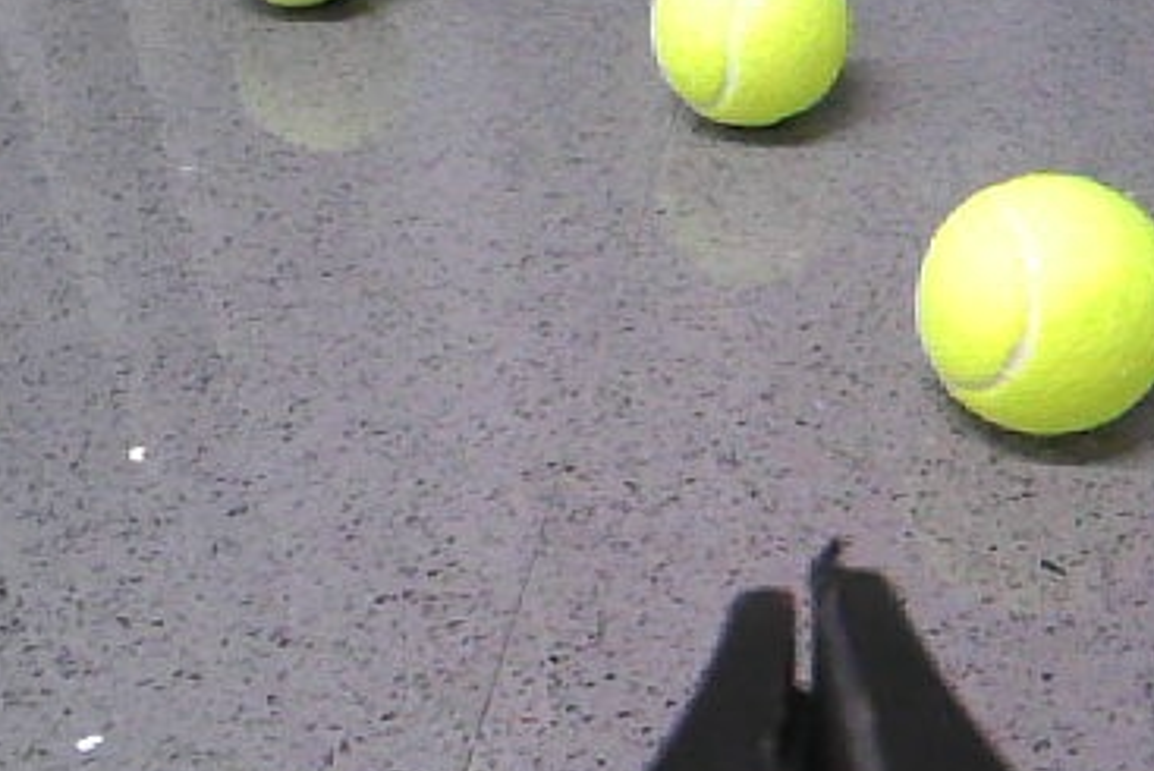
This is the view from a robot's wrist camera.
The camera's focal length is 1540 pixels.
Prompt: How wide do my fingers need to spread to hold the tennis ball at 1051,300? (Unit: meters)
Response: 0.064 m

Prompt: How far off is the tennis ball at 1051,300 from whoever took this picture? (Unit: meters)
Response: 0.369 m

